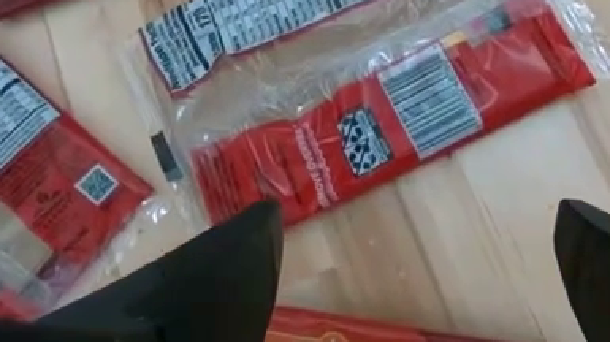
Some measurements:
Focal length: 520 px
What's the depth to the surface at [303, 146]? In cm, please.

21 centimeters

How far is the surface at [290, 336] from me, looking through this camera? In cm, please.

20 centimeters

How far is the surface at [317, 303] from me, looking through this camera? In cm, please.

21 centimeters

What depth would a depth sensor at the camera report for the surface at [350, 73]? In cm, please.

21 centimeters

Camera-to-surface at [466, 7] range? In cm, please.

20 centimeters

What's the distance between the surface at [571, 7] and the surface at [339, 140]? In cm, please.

11 centimeters

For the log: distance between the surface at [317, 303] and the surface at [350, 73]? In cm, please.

9 centimeters

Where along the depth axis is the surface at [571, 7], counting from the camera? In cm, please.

19 centimeters

